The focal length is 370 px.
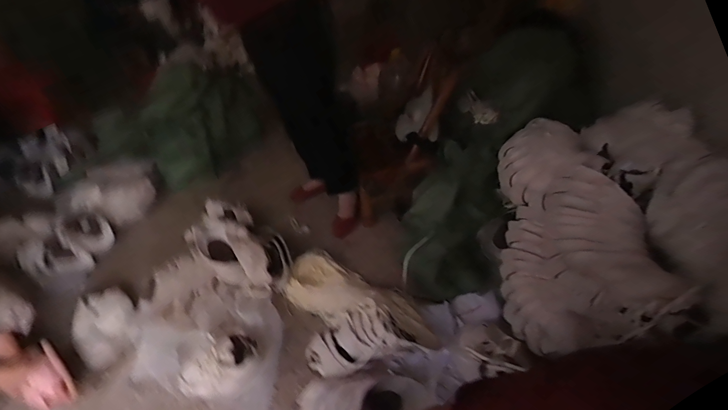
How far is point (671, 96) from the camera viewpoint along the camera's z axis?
0.74m

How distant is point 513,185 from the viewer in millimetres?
976

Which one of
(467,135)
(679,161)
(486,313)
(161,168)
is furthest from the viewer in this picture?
(161,168)

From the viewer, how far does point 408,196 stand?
1313 mm

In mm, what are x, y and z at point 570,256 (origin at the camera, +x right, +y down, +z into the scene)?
(419, 104, 745)

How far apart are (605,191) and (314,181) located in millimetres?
1011

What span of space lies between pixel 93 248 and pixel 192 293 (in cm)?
58.3

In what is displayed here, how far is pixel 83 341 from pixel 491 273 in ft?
4.08

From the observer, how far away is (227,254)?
1.19m

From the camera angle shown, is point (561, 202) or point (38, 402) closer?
point (561, 202)

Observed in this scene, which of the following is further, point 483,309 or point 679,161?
point 483,309

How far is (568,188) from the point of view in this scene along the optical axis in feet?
2.70

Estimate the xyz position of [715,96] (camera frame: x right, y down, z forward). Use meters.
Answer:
(0.608, -0.187, 0.635)

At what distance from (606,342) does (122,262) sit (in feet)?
4.96

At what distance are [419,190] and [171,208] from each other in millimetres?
1056

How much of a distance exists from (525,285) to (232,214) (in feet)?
3.29

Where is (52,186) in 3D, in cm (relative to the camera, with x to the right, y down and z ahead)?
(-151.9, -9.2, 178.9)

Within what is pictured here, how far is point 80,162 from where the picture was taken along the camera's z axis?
1796 mm

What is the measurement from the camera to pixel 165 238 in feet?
4.77

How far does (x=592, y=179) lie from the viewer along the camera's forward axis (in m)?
0.78

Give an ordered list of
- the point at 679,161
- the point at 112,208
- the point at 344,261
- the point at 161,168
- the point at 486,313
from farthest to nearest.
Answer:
the point at 161,168
the point at 112,208
the point at 344,261
the point at 486,313
the point at 679,161

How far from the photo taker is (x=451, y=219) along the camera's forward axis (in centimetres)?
112.4

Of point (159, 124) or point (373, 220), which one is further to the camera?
point (159, 124)
